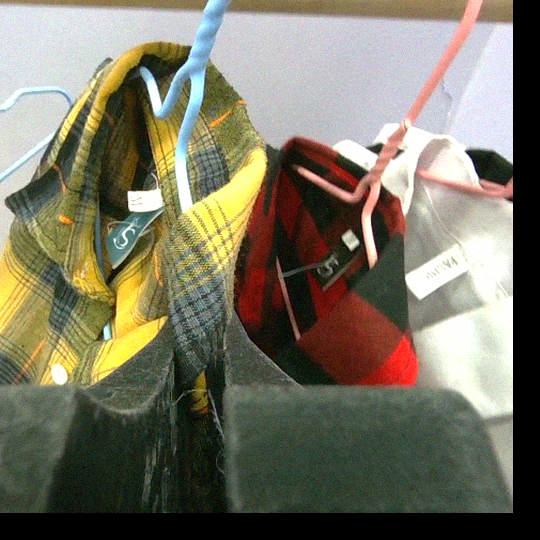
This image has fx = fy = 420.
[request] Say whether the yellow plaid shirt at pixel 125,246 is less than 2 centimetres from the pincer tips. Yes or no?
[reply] no
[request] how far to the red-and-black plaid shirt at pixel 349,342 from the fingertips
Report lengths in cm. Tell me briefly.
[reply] Approximately 6.6 centimetres.
